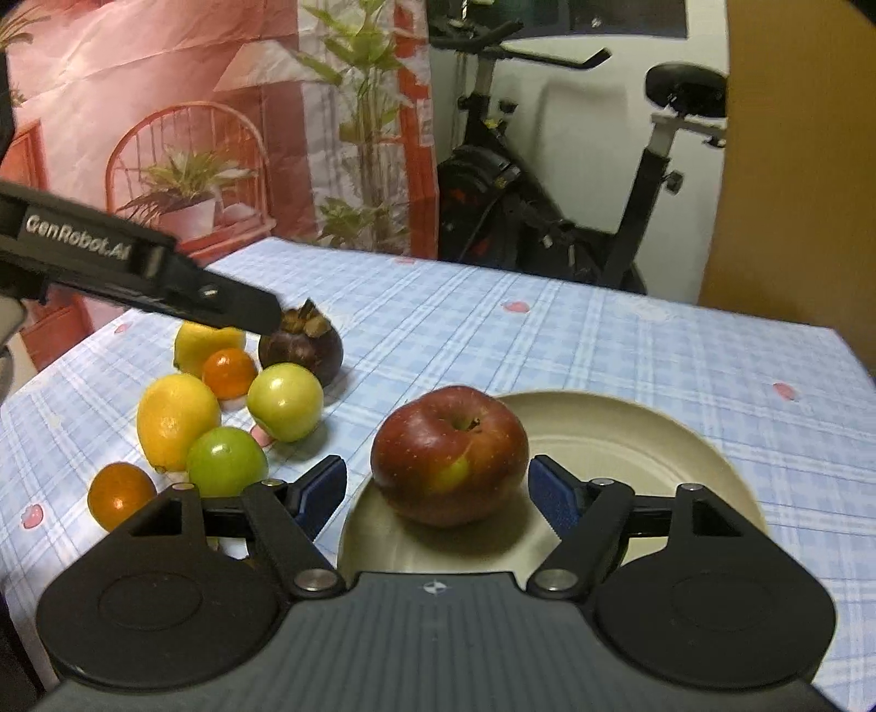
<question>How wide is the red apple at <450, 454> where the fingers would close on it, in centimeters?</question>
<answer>around 5.8 centimeters</answer>
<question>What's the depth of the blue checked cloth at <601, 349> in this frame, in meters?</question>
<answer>around 0.314 meters</answer>
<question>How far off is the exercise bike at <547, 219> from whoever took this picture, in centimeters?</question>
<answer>around 82.4 centimeters</answer>
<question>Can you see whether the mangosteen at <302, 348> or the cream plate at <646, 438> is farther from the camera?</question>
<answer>the mangosteen</answer>
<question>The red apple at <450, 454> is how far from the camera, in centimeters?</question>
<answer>around 13.6 centimeters</answer>
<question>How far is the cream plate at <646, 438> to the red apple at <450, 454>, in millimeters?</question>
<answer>around 130 millimeters</answer>
